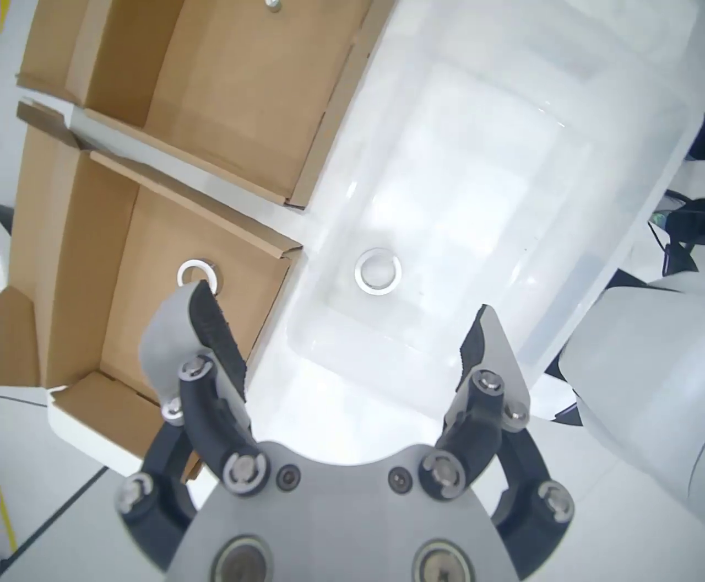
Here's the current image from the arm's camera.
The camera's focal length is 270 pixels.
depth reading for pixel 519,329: 286 millimetres
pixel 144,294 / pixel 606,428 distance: 570 millimetres
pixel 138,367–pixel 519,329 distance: 488 millimetres
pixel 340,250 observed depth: 284 millimetres
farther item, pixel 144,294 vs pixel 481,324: pixel 144,294
